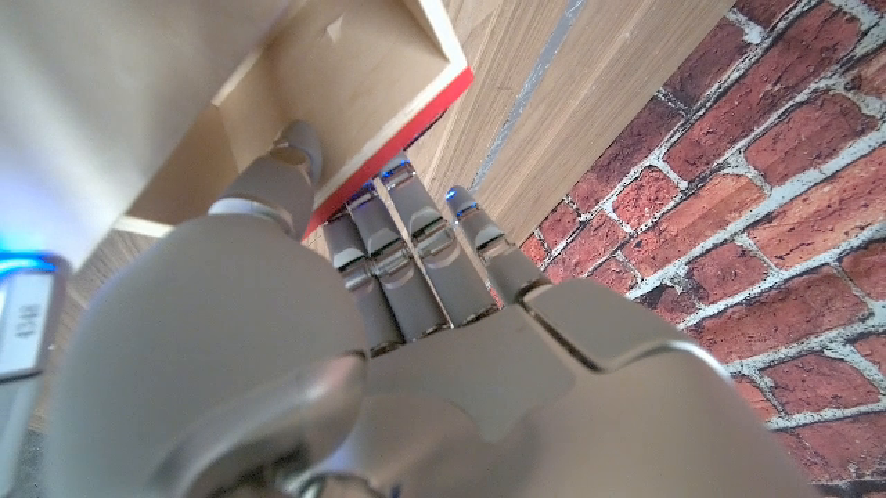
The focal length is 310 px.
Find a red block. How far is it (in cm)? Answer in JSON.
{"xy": [727, 126], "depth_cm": 37.7}
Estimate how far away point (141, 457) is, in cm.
3.7
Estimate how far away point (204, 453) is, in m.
0.039
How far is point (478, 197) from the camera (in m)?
0.406
